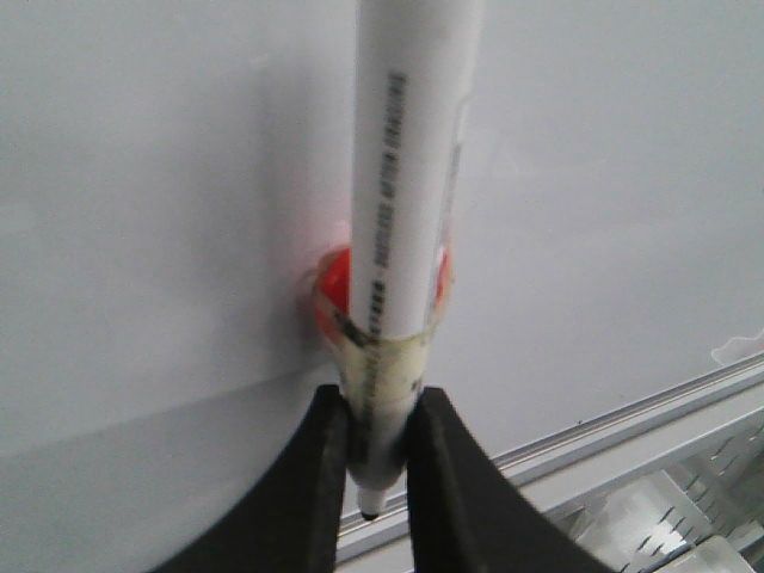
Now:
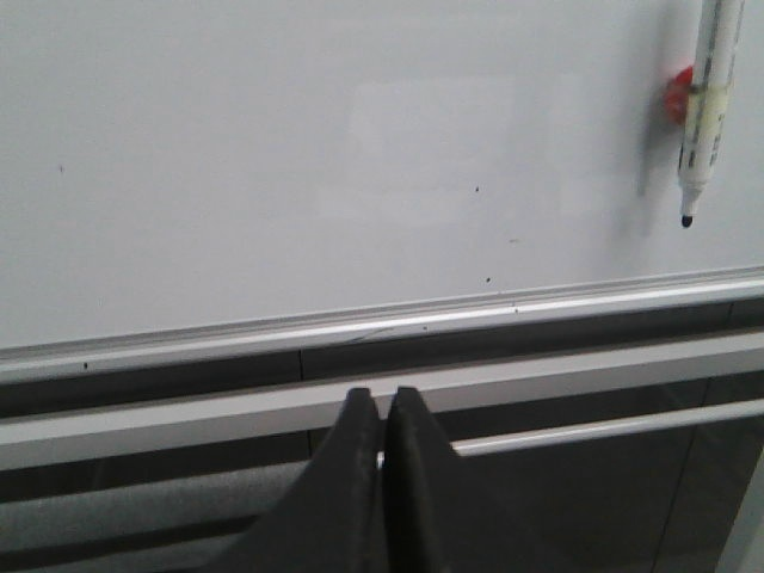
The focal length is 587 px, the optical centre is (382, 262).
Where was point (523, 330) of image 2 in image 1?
out of view
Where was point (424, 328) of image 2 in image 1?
out of view
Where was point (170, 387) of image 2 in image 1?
out of view
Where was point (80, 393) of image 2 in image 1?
out of view
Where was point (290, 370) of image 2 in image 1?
out of view
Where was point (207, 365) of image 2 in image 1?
out of view
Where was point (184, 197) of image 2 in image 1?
out of view
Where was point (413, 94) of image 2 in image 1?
out of view
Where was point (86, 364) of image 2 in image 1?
out of view
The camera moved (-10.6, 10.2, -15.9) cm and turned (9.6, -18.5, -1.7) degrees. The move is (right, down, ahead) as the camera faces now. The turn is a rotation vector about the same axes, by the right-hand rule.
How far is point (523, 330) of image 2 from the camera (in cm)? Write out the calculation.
Match in image 1: out of view, so can't triangulate
Depth ≈ 32.4 cm
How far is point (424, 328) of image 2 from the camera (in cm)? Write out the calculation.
Match in image 1: out of view, so can't triangulate
Depth ≈ 30.5 cm
